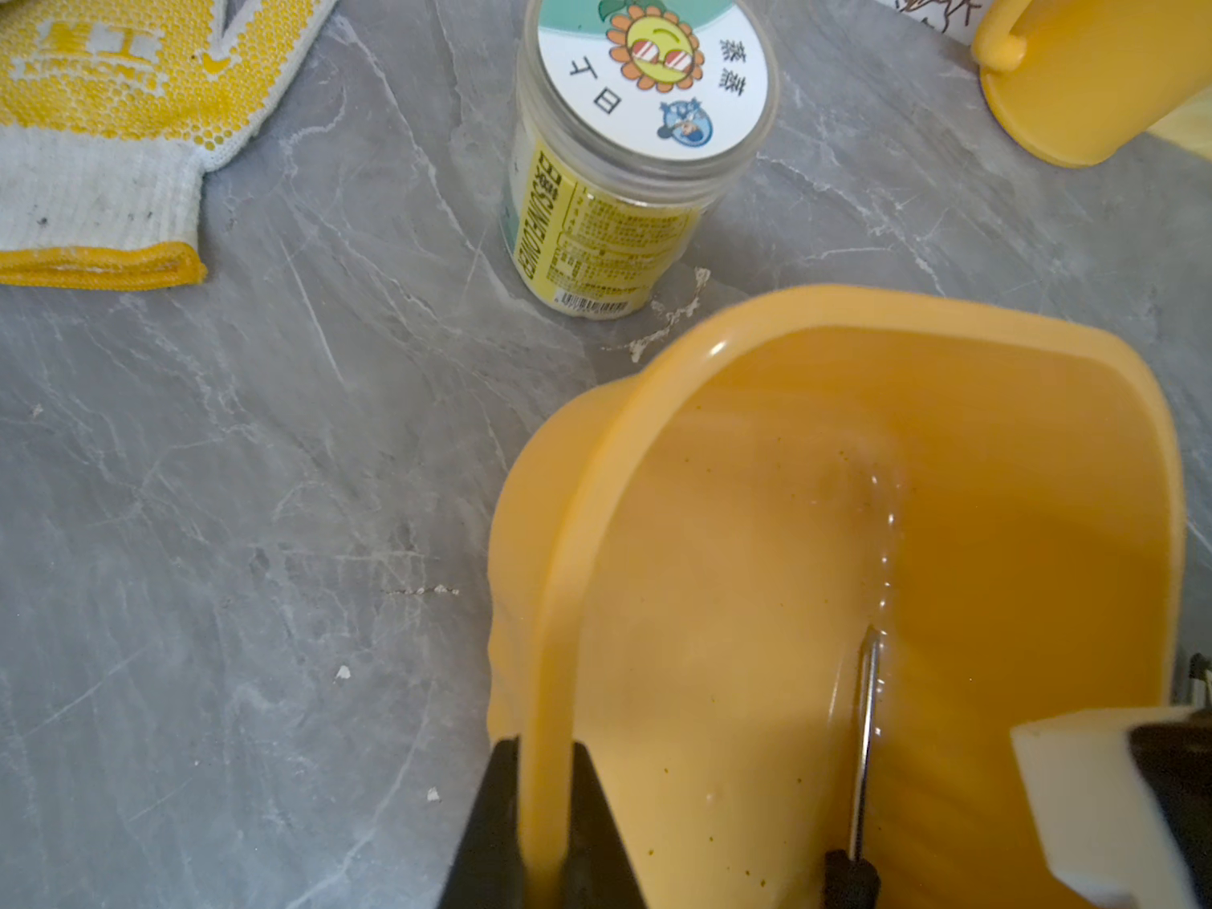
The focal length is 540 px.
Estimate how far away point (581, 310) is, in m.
0.222
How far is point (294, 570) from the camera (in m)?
0.187
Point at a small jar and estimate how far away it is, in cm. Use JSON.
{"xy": [647, 88], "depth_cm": 15.8}
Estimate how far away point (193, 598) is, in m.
0.180
